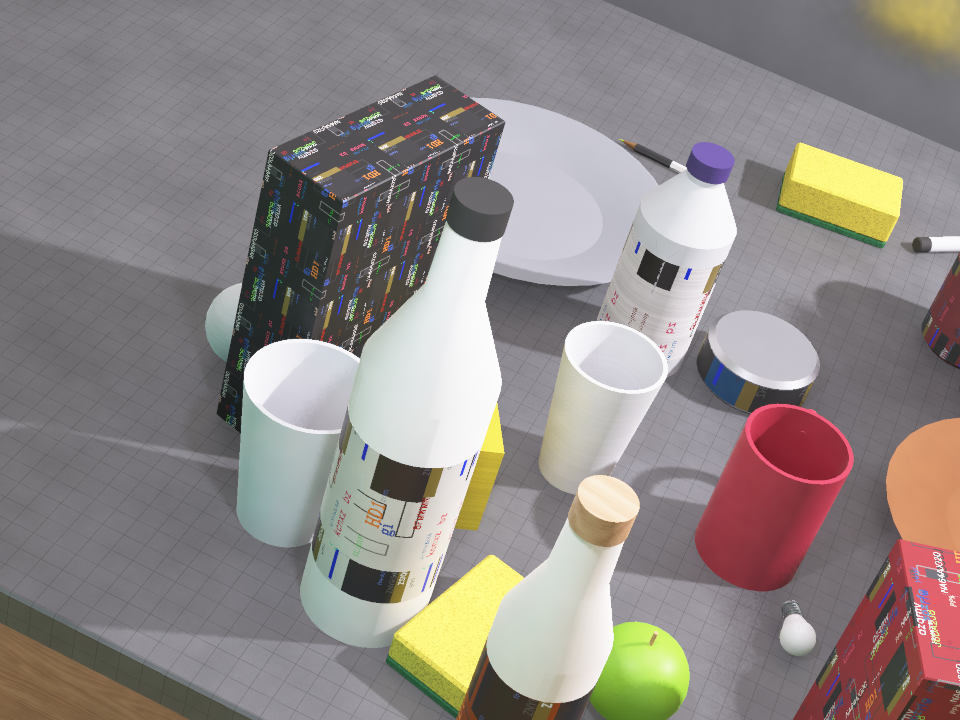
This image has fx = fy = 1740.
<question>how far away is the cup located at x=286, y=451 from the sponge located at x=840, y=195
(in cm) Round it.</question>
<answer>Approximately 64 centimetres.</answer>
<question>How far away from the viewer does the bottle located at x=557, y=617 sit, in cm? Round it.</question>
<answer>Approximately 84 centimetres.</answer>
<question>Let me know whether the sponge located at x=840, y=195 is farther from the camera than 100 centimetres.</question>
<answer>Yes.</answer>
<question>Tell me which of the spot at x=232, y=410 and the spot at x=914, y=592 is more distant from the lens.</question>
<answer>The spot at x=232, y=410.</answer>
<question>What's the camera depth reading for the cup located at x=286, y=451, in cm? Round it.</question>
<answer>Approximately 99 centimetres.</answer>
